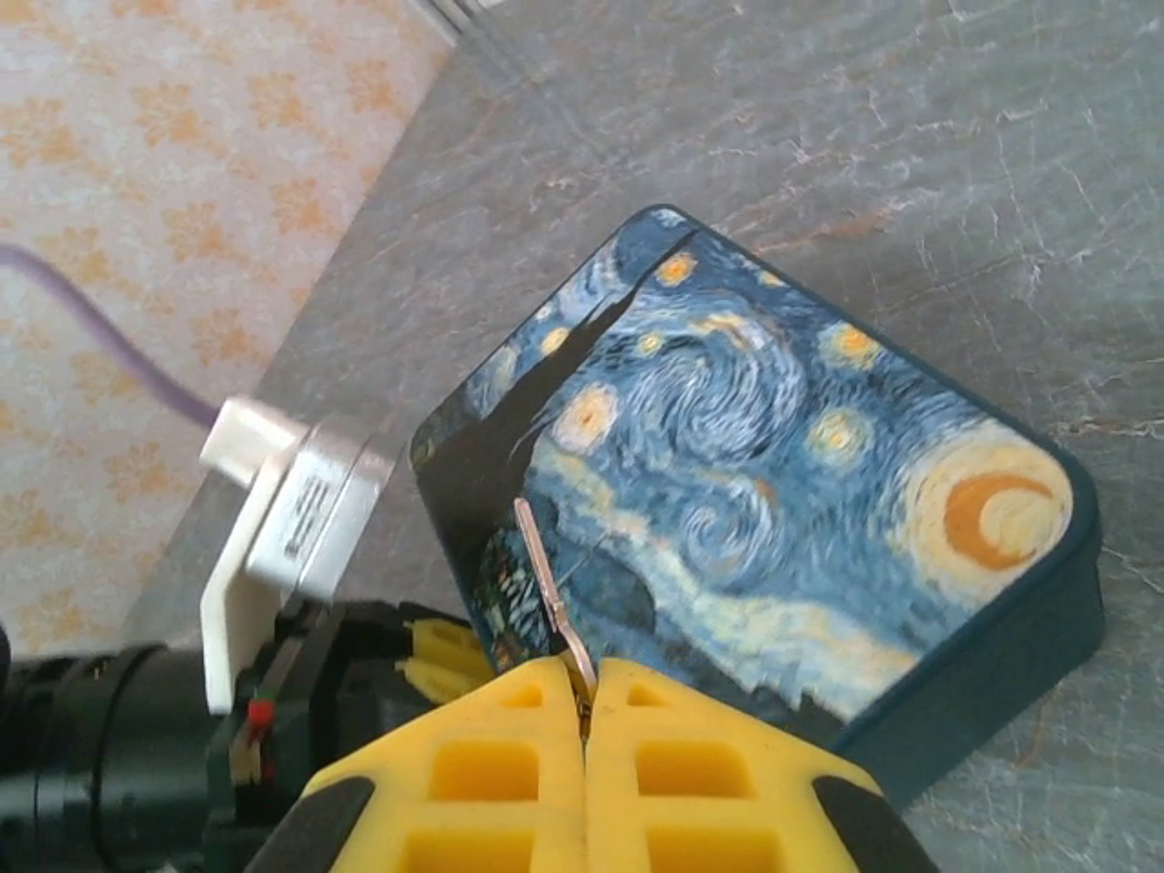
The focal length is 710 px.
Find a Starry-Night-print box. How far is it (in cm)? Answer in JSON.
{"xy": [790, 522], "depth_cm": 16.3}
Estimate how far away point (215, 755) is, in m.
0.161
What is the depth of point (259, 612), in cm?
18.5
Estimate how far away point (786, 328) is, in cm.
18.8
